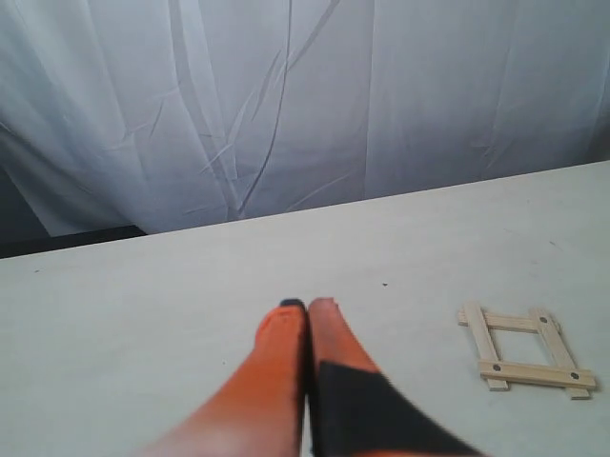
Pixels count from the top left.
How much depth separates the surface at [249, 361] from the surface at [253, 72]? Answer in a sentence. Depth-wise, the surface at [253, 72] exceeds the surface at [249, 361] by 0.652 m.
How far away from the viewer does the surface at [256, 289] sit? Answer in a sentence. The surface at [256, 289] is at a depth of 0.600 m.
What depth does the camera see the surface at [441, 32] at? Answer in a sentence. Measured from the camera, the surface at [441, 32] is 0.755 m away.
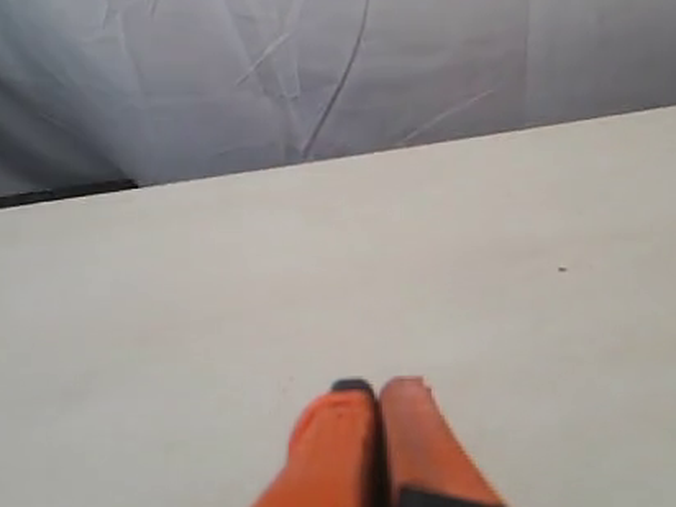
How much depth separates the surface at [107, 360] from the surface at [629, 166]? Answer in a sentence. Depth-wise, the surface at [629, 166] exceeds the surface at [107, 360] by 0.140 m.
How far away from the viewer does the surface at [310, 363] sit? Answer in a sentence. The surface at [310, 363] is at a depth of 0.531 m.
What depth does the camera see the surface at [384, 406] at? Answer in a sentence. Measured from the camera, the surface at [384, 406] is 0.108 m away.
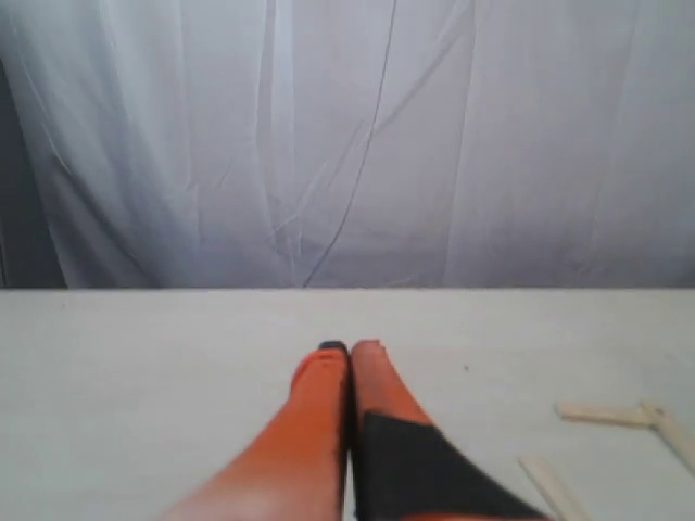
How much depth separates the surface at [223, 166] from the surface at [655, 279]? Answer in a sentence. Depth-wise, the surface at [655, 279] exceeds the surface at [223, 166] by 0.163 m.
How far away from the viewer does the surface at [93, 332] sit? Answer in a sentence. The surface at [93, 332] is at a depth of 0.576 m.
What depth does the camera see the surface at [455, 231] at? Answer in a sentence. Measured from the camera, the surface at [455, 231] is 0.873 m away.
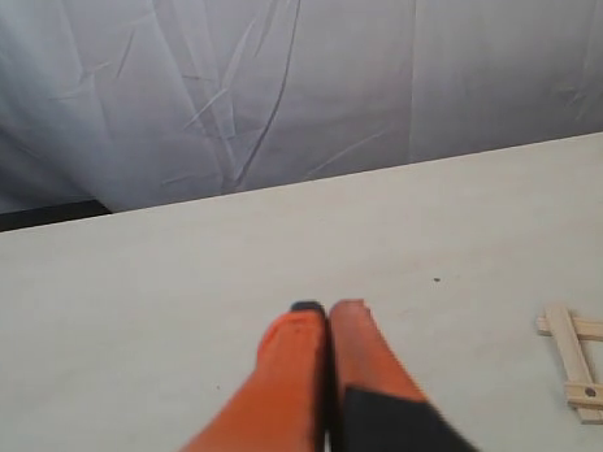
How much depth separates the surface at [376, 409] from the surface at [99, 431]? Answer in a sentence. Depth-wise, the surface at [99, 431] exceeds the surface at [376, 409] by 0.414 m.
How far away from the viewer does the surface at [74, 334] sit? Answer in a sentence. The surface at [74, 334] is at a depth of 0.573 m.
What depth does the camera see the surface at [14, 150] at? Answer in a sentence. Measured from the camera, the surface at [14, 150] is 0.901 m away.
